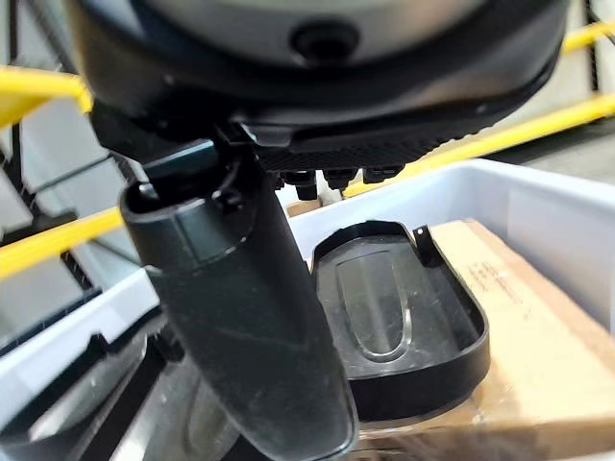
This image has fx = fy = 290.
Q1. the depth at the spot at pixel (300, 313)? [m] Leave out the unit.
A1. 0.076

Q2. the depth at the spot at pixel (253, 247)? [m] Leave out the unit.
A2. 0.066

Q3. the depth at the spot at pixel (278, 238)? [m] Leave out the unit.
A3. 0.071

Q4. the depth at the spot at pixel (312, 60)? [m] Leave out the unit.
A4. 0.046

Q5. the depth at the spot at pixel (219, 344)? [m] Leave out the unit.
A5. 0.071

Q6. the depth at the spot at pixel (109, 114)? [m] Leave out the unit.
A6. 0.058

